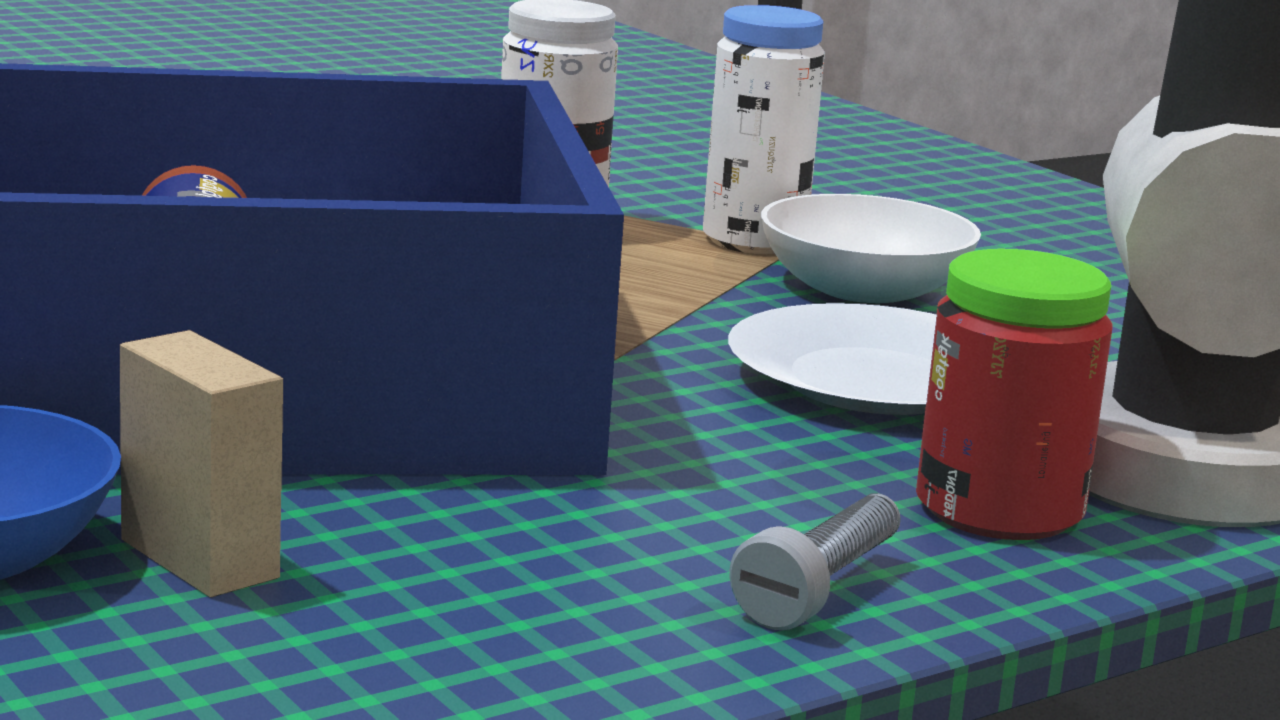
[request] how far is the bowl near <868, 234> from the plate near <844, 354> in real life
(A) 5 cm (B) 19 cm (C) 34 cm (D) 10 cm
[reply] (B) 19 cm
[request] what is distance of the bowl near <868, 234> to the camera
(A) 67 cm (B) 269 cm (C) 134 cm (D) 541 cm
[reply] (C) 134 cm
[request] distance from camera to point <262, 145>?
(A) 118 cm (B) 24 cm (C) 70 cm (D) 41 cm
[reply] (A) 118 cm
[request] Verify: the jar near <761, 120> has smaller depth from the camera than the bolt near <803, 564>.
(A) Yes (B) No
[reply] (B) No
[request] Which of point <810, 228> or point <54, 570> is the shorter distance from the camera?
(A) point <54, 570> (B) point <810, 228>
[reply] (A) point <54, 570>
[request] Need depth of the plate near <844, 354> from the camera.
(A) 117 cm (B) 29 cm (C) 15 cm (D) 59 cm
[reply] (A) 117 cm
